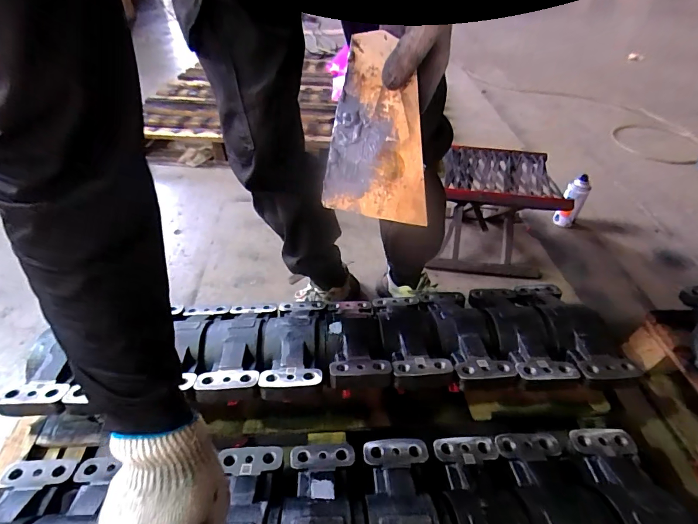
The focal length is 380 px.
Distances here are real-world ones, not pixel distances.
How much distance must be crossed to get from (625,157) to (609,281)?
2.771 feet

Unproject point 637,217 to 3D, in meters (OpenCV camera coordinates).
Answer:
(0.973, -0.149, 1.269)

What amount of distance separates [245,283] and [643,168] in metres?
1.60

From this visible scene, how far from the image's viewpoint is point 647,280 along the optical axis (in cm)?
103.6

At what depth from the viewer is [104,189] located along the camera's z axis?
263 millimetres

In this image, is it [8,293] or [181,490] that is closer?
[181,490]

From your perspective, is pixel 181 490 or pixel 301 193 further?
pixel 301 193

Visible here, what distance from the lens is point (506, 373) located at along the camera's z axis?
52.7 centimetres

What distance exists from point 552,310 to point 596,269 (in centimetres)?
58.4

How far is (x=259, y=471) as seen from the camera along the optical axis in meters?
0.48

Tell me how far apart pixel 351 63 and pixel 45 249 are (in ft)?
1.03

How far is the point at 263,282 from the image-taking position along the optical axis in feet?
3.13

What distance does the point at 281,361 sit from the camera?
1.756ft

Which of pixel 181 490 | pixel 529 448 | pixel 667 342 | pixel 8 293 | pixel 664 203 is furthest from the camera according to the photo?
pixel 664 203

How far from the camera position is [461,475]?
0.47 meters

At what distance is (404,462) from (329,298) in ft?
1.27

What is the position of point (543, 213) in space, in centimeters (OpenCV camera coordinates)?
(62.1, -15.6, 120.3)

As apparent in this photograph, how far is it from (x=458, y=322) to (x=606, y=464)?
0.25 meters

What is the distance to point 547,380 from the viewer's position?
1.752ft

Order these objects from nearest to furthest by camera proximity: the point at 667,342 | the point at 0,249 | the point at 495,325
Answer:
the point at 495,325 < the point at 667,342 < the point at 0,249

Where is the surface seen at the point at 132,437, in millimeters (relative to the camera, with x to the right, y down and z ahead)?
(-174, 141, 303)

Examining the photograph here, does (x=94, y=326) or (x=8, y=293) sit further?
(x=8, y=293)

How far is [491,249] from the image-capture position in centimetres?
104.4
